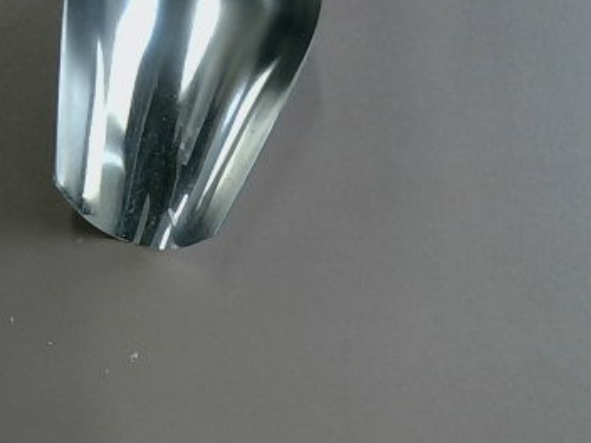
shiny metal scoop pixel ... (x=182, y=71)
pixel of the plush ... No plush visible
